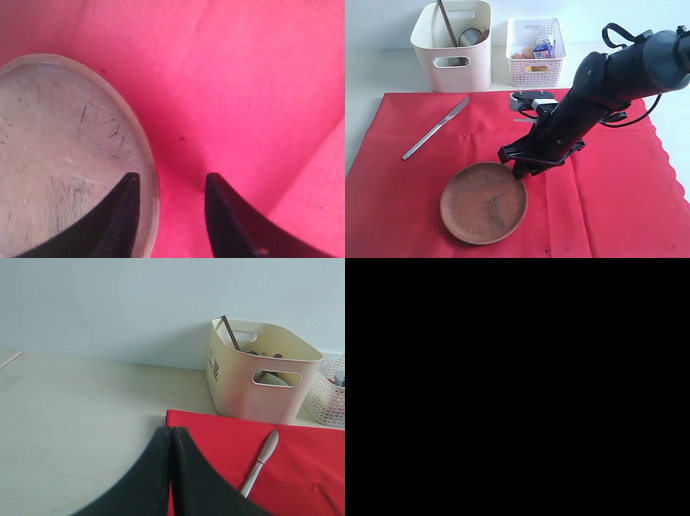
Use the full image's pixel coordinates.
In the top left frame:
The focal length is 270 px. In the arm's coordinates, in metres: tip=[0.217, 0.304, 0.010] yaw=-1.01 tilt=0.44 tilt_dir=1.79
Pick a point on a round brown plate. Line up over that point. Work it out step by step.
Round brown plate: at (60, 156)
Where the gripper would land: (188, 177)
Error right in the image: about -0.079 m
Error up in the image: about 0.001 m
Image right, in the arm's axes = (cos(yaw), sin(yaw)) = (cos(-1.01), sin(-1.01)) = (0.532, -0.847)
Image up, in the arm's axes = (-sin(yaw), cos(yaw)) = (0.847, 0.532)
Move = error right * image right + error up * image up = -0.079 * (0.532, -0.847) + 0.001 * (0.847, 0.532) = (-0.041, 0.067) m
Target = tip + move = (0.217, 0.304) + (-0.041, 0.067) = (0.176, 0.371) m
Distance to move = sqrt((-0.041)^2 + 0.067^2) = 0.079 m
Lined up before moving (within 0.02 m)? 0.079 >= 0.02, so no
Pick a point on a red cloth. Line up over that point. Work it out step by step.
Red cloth: at (242, 80)
Where the gripper would land: (188, 177)
Error right in the image: about 0.023 m
Error up in the image: about 0.050 m
Image right, in the arm's axes = (cos(yaw), sin(yaw)) = (cos(-1.01), sin(-1.01)) = (0.532, -0.847)
Image up, in the arm's axes = (-sin(yaw), cos(yaw)) = (0.847, 0.532)
Move = error right * image right + error up * image up = 0.023 * (0.532, -0.847) + 0.050 * (0.847, 0.532) = (0.055, 0.007) m
Target = tip + move = (0.217, 0.304) + (0.055, 0.007) = (0.272, 0.311) m
Distance to move = sqrt(0.055^2 + 0.007^2) = 0.055 m
Lined up before moving (within 0.02 m)? 0.055 >= 0.02, so no
